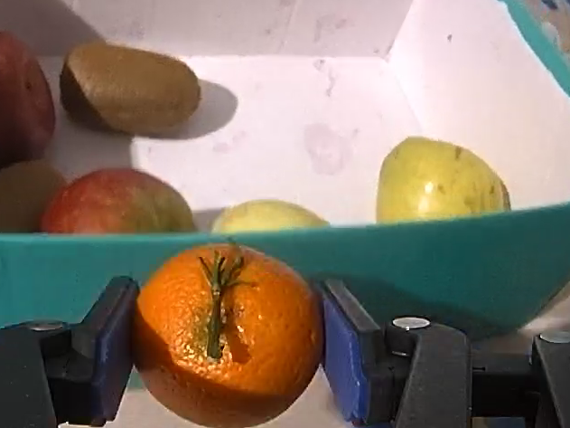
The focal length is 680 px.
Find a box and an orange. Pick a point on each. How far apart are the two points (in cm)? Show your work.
Box: at (334, 29), depth ≈ 40.6 cm
Orange: at (228, 327), depth ≈ 11.7 cm
Gap across the image ≈ 11.8 cm
Depth gap = 40.6 − 11.7 = 28.9 cm
Total distance = √(gap across the image² + depth gap²) = √(11.8² + 28.9²) = 31.2 cm
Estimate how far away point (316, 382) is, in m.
0.267
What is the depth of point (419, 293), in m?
0.230
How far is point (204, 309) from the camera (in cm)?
11.9
